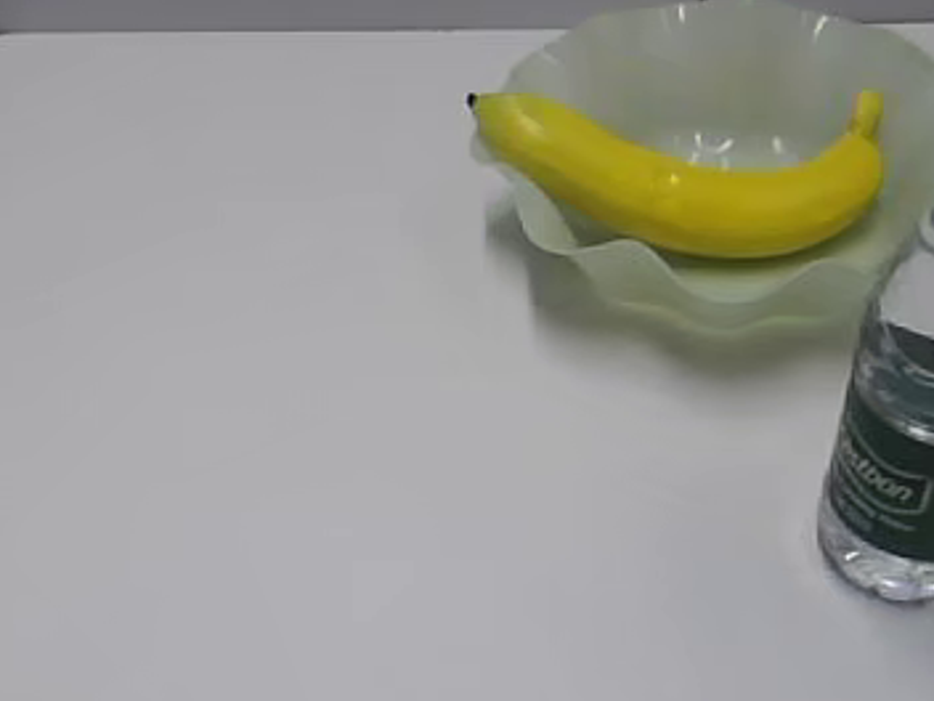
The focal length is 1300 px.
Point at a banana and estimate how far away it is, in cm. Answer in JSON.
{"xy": [738, 213], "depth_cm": 53.8}
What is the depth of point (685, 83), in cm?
61.3
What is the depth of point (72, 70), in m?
0.679
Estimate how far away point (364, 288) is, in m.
0.556
